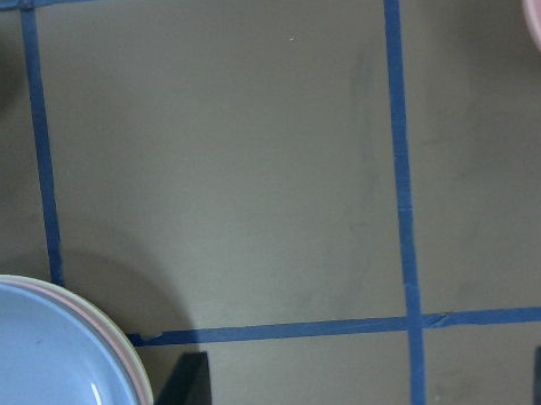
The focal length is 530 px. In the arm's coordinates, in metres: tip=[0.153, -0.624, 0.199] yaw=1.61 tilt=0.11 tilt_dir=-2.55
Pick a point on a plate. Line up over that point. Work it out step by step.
Plate: at (44, 381)
Where the gripper would land: (366, 250)
Gap right in the picture ≈ -0.229 m
Gap up in the picture ≈ -0.090 m
Picture right, in the arm's axes = (cos(yaw), sin(yaw)) = (cos(1.61), sin(1.61)) = (-0.039, 0.999)
Picture up, in the arm's axes = (-sin(yaw), cos(yaw)) = (-0.999, -0.039)
Move = gap right × picture right + gap up × picture up = -0.229 × (-0.039, 0.999) + (-0.090) × (-0.999, -0.039) = (0.099, -0.225) m
New position = tip + move = (0.153, -0.624) + (0.099, -0.225) = (0.252, -0.849) m
Distance to move = √(0.099² + (-0.225)²) = 0.246 m
Lined up to begin with (within 0.02 m)? 0.246 ≥ 0.02, so no
